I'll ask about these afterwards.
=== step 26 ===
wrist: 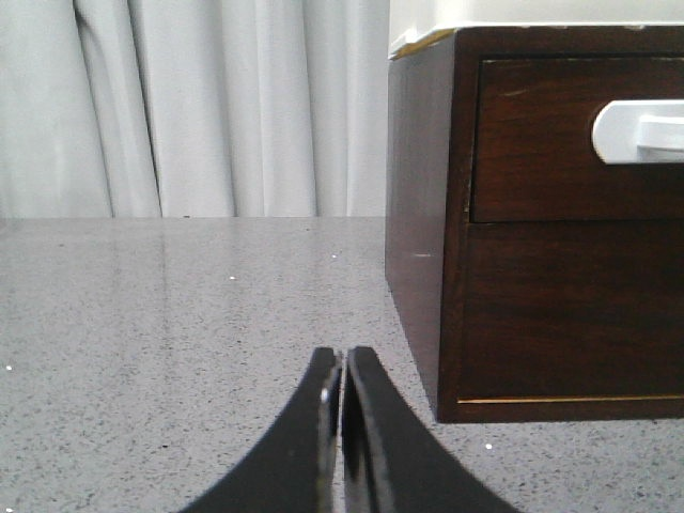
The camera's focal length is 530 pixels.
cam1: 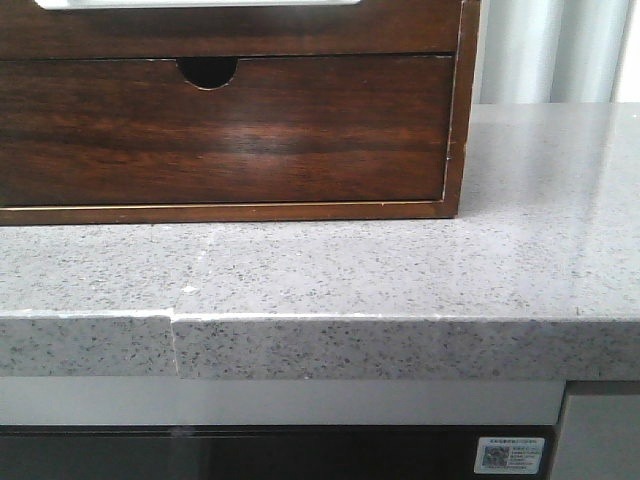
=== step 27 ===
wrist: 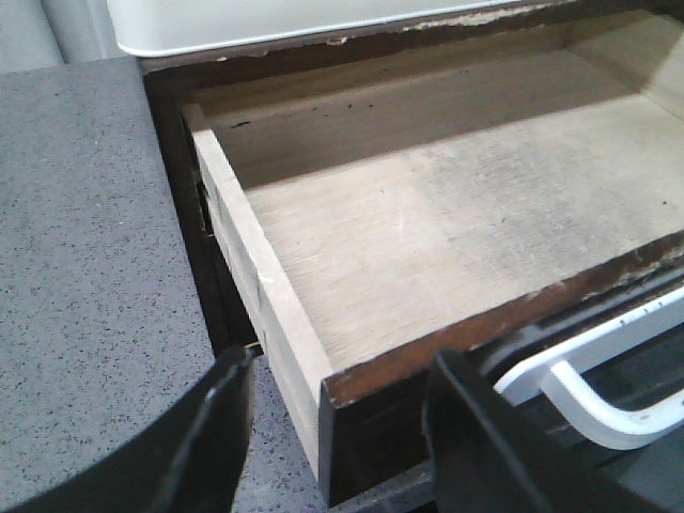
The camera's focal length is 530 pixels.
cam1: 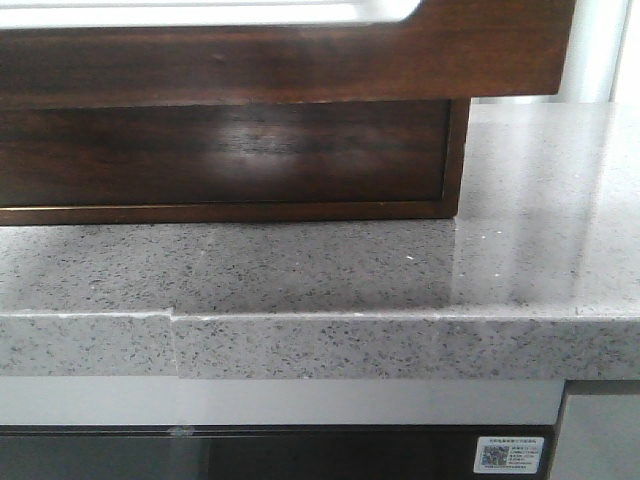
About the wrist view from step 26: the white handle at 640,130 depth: 10.1 in
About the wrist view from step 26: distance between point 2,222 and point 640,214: 32.0 in
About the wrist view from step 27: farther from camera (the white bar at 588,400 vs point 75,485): The white bar at 588,400
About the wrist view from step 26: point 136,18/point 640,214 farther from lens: Point 136,18
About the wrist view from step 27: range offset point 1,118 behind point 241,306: 9.9 in
